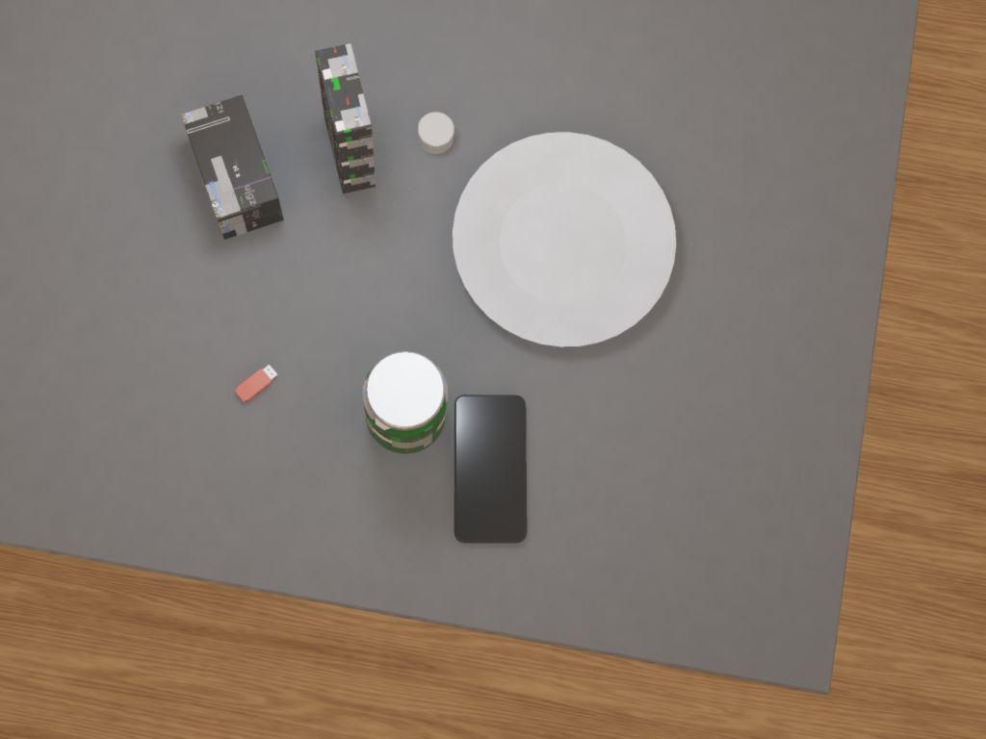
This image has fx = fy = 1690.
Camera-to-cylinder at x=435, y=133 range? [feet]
6.1 feet

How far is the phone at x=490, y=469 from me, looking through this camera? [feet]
5.9 feet

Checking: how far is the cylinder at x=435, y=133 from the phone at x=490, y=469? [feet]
1.2 feet

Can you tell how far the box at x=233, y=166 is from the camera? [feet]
5.9 feet

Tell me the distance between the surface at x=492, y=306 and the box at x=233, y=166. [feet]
1.0 feet

